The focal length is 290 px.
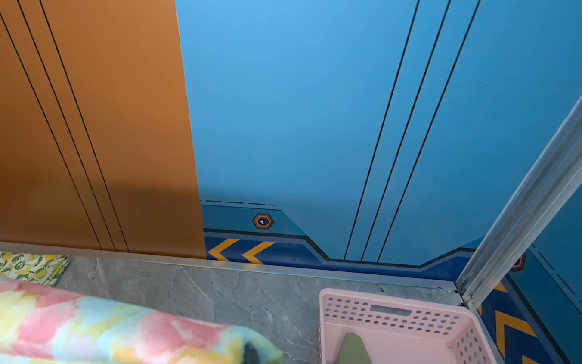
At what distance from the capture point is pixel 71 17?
1.270 feet

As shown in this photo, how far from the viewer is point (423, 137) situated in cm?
52.6

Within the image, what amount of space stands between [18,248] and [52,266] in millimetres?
181

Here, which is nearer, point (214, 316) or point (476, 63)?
point (476, 63)

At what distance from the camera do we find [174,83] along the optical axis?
1.478ft

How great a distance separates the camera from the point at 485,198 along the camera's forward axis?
0.599 meters

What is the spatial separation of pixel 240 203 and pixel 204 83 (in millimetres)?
236

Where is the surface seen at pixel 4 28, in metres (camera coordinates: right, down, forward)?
(-0.443, -0.225, 0.385)

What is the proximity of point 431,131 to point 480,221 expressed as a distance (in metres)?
0.228

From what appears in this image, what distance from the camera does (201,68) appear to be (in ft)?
1.446

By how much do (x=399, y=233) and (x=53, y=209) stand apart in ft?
2.536

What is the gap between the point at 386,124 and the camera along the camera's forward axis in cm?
51.0

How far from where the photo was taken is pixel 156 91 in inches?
17.92

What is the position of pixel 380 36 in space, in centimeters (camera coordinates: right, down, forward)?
(11.7, -18.6, 43.7)

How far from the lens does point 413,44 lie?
446 mm

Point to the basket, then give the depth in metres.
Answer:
[389,309], 0.548 metres

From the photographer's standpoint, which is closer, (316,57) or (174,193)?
(316,57)

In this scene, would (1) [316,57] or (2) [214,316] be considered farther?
(2) [214,316]
